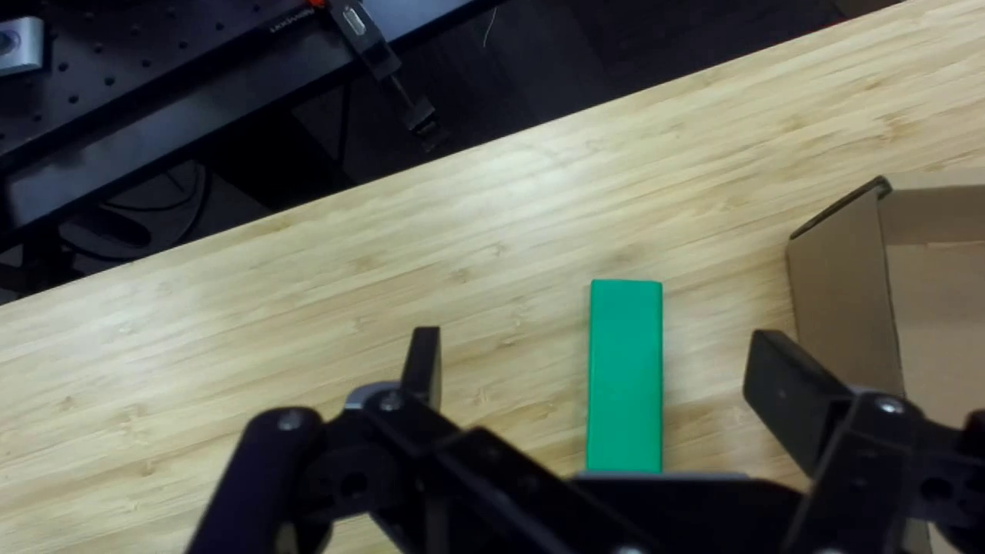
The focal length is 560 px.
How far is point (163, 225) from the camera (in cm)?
120.7
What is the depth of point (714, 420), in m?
0.237
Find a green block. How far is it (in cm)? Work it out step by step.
Location: (624, 447)
Endpoints: (588, 375), (661, 376)
Span in pixels = √((661 − 588)² + (376 − 375)²) = 73 px
True span ≈ 2.9 cm
Depth = focal length × true span ÷ span in pixels = 560 × 2.9 ÷ 73 = 22.2 cm
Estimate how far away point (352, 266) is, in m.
0.268
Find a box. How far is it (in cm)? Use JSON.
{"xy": [918, 348], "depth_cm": 23.2}
